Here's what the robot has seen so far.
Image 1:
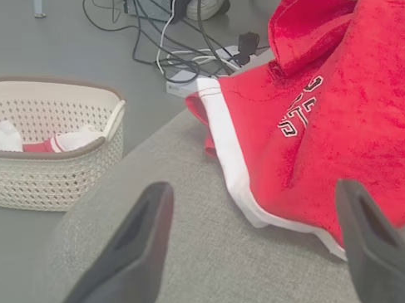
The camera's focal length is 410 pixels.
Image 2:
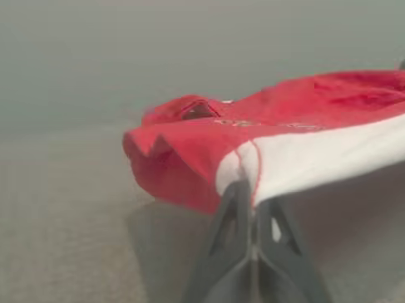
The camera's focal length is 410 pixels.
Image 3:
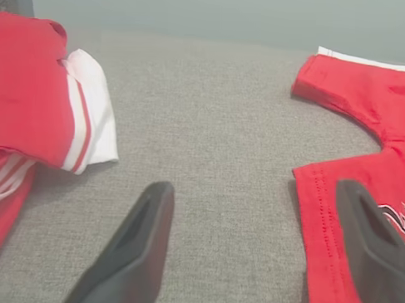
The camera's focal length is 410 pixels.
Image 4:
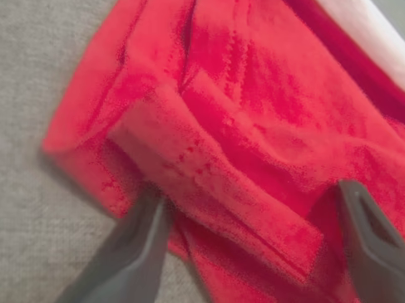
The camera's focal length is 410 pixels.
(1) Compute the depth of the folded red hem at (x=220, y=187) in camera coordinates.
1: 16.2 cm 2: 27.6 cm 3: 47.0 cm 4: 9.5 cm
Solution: 4
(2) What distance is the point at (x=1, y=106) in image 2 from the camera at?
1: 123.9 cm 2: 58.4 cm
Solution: 2
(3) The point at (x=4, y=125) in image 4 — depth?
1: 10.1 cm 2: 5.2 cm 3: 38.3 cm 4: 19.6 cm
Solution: 1
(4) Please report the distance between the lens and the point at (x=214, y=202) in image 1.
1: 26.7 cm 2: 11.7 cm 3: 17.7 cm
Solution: 1
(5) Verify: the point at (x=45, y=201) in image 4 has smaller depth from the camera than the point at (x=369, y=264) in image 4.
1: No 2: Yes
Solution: 1
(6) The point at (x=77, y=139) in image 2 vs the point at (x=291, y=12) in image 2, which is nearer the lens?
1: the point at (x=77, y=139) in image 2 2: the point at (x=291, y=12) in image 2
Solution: 1
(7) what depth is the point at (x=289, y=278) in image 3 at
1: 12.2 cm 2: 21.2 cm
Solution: 2
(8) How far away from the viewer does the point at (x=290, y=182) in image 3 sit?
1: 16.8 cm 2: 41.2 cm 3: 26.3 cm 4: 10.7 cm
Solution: 3
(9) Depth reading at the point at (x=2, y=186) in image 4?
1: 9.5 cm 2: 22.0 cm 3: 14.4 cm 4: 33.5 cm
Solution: 1
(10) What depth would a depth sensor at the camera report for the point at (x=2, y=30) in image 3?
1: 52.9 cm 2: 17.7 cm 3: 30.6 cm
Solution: 3
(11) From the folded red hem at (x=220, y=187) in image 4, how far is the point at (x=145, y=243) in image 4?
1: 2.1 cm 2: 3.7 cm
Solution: 1
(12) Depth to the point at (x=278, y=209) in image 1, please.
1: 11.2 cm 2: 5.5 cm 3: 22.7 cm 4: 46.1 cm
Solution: 3
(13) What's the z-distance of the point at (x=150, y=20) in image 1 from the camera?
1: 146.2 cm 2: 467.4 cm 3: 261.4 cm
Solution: 1
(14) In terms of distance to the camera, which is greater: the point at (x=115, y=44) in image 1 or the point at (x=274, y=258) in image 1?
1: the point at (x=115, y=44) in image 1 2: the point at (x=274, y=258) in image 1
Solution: 1
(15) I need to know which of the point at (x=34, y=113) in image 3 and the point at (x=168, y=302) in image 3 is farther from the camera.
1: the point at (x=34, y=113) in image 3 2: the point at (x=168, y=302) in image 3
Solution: 1
